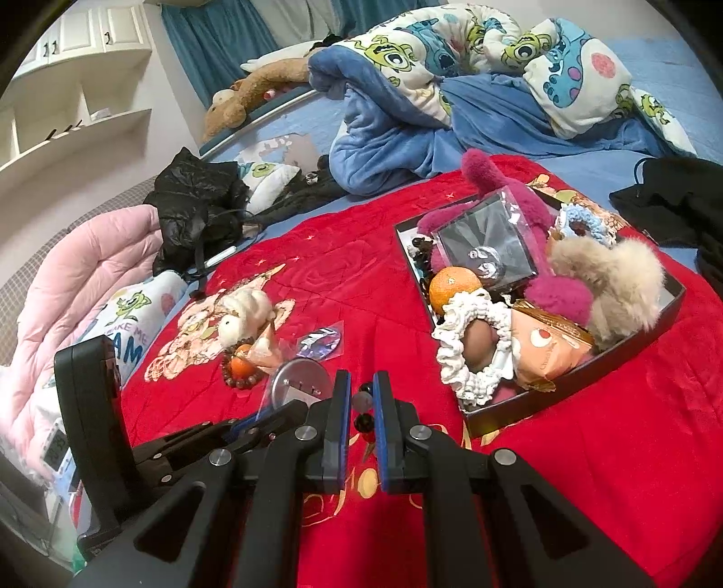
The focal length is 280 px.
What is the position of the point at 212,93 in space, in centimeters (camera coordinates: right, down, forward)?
(-94.0, -135.6, 119.2)

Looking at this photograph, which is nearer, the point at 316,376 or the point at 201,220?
the point at 316,376

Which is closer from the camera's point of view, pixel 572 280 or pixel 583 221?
pixel 572 280

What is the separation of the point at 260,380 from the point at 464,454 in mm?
279

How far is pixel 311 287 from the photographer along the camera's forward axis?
43.3 cm

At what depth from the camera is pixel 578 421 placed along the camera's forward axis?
126 mm

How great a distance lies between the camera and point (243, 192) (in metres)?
1.07

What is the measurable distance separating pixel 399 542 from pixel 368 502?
0.119ft

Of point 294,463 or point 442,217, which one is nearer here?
point 294,463

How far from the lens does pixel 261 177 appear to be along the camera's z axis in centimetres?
111.0

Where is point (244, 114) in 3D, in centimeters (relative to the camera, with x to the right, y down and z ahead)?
(-54.0, -90.0, 98.9)

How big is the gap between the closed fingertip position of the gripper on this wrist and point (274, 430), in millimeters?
71

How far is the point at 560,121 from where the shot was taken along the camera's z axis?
1.578 ft

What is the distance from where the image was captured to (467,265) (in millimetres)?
205

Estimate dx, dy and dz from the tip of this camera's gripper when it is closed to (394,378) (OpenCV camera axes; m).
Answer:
(0.028, 0.024, 0.100)

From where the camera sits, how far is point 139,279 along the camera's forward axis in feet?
2.89

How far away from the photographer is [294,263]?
549 mm

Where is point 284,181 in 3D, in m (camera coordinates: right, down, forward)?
(-0.348, -0.578, 1.154)

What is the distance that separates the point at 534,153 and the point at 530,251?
632mm

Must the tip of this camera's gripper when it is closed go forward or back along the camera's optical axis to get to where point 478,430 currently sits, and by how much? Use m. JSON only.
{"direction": "forward", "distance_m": 0.021}

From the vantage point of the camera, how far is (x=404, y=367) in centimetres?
23.5

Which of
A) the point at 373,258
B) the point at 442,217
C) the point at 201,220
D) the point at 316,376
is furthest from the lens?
the point at 201,220

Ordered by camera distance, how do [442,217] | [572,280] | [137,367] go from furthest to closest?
[137,367]
[442,217]
[572,280]

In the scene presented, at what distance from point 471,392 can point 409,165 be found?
2.393ft

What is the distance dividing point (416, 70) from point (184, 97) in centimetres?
138.5

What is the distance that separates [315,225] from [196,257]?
1.685 ft

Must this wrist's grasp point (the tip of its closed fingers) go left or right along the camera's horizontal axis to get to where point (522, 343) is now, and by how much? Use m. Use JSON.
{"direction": "right", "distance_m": 0.090}
